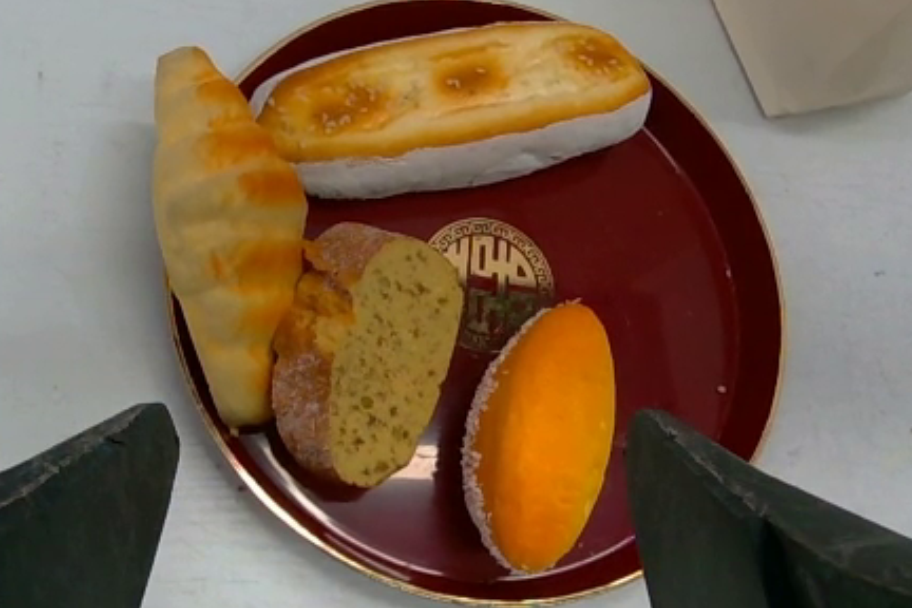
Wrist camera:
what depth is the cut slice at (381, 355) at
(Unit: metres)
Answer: 0.345 m.
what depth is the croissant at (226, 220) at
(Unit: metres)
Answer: 0.308 m.
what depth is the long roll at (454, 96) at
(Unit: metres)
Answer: 0.385 m.
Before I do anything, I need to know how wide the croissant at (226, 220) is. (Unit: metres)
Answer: 0.055 m.
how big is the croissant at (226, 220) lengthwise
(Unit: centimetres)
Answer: 13.9 cm.
